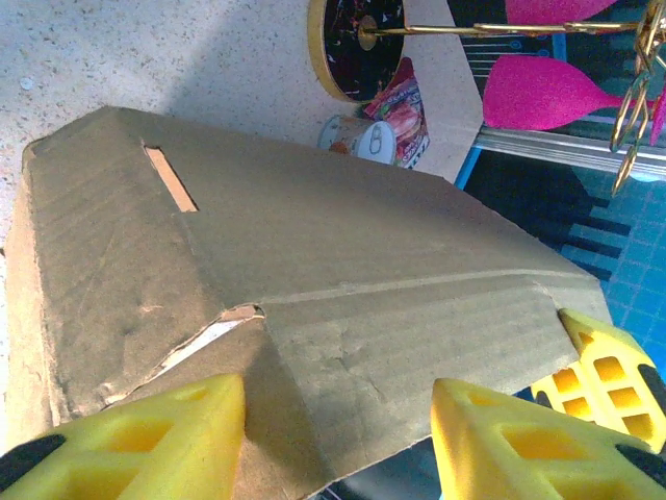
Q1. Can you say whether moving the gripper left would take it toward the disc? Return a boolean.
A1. False

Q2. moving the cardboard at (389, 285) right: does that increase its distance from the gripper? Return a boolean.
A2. True

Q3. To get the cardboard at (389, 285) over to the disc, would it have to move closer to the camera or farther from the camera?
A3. farther

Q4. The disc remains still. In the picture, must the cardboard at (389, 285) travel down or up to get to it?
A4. up

